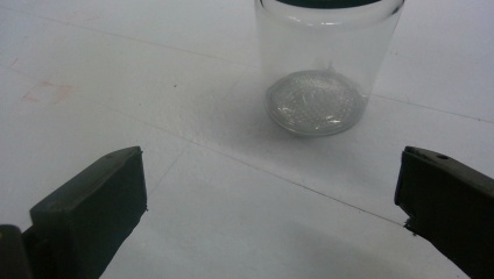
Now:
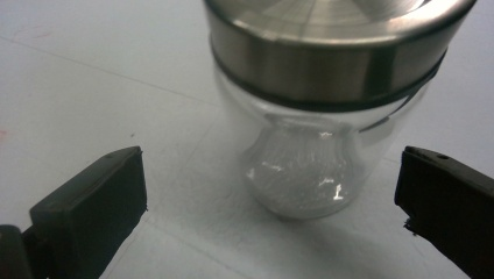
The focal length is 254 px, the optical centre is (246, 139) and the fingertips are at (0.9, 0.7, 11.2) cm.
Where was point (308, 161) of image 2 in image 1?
[319, 100]
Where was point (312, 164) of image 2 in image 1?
[323, 101]
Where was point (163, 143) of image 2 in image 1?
[201, 90]
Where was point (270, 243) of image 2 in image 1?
[290, 153]
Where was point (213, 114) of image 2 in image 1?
[241, 70]
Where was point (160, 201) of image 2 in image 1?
[200, 129]
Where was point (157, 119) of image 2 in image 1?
[195, 74]
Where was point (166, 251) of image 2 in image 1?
[207, 160]
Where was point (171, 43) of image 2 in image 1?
[203, 21]
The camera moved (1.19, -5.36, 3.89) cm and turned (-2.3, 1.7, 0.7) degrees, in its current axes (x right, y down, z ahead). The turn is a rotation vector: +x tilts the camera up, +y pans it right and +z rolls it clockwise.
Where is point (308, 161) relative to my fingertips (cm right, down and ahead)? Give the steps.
Match in image 1: (319, 100)
Lens distortion: small
Without the rotation = (319, 100) rotated by (2.3, -1.7, -0.7) degrees = (311, 89)
Disparity in y = 89 - 161 = -72 px
Pixels from centre = 89 - 139 = -50 px
Depth = (focal length * move down - pixels from centre * move ahead) / disparity = (254 * (-5.36) - (-50) * 3.89) / (-72) = (-1361.44 - (-194.5)) / (-72) = -1166.94 / (-72) = 16.2 cm
Right of the camera = (x - centre x) * depth / focal length = (308 - 246) * 16.2 / 254 = 4.0 cm
Down from the camera = (y - centre y) * depth / focal length = (161 - 139) * 16.2 / 254 = 1.4 cm
From the fingertips = (right, down, depth) - fingertips = (4.0, 1.4, 16.2) - (0.9, 0.7, 11.2) = (3.1, 0.7, 5.0) cm
Between the fingers? no
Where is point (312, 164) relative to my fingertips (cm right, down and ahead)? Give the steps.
Match in image 1: (323, 101)
Lens distortion: small
Without the rotation = (323, 101) rotated by (2.3, -1.7, -0.7) degrees = (315, 90)
Disparity in y = 90 - 164 = -74 px
Pixels from centre = 90 - 139 = -49 px
Depth = (focal length * move down - pixels from centre * move ahead) / disparity = (254 * (-5.36) - (-49) * 3.89) / (-74) = (-1361.44 - (-190.61)) / (-74) = -1170.83 / (-74) = 15.8 cm
Right of the camera = (x - centre x) * depth / focal length = (312 - 246) * 15.8 / 254 = 4.1 cm
Down from the camera = (y - centre y) * depth / focal length = (164 - 139) * 15.8 / 254 = 1.6 cm
From the fingertips = (right, down, depth) - fingertips = (4.1, 1.6, 15.8) - (0.9, 0.7, 11.2) = (3.2, 0.9, 4.6) cm
Between the fingers? no
